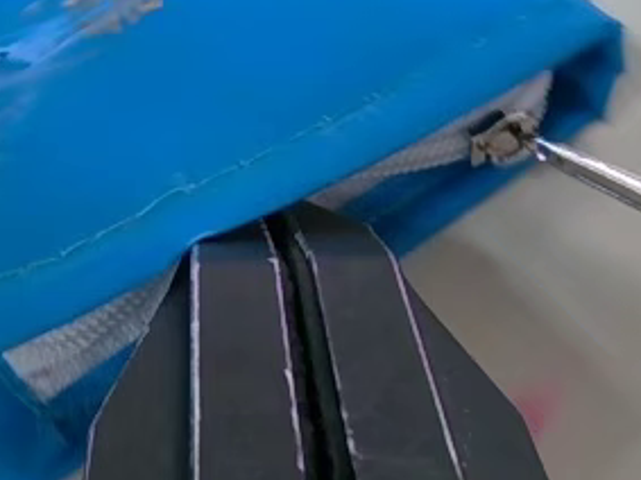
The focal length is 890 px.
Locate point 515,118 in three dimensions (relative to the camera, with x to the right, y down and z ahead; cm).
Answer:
(2.2, -1.4, 10.4)

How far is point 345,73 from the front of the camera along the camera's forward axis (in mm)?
96

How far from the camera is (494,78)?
3.75 inches

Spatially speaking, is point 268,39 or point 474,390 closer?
point 474,390

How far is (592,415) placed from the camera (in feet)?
0.314

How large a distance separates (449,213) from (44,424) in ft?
0.174

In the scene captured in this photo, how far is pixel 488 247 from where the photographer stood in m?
0.104

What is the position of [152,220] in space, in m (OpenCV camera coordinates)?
(-0.016, -0.002, 0.085)

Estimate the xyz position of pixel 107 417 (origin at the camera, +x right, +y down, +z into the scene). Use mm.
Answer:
(-16, 13, 67)

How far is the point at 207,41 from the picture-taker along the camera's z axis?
9.9 cm

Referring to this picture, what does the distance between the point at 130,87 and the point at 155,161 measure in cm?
1.2

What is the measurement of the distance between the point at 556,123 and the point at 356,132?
0.031 meters

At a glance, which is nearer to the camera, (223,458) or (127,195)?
(223,458)

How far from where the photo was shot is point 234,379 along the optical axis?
67 millimetres

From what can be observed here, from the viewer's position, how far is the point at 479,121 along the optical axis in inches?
4.08

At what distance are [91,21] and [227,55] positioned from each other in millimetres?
18

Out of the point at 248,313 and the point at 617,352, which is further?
the point at 617,352

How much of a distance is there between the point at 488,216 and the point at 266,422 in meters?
0.051

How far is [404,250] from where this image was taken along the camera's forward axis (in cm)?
10.5

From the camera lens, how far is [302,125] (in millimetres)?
92
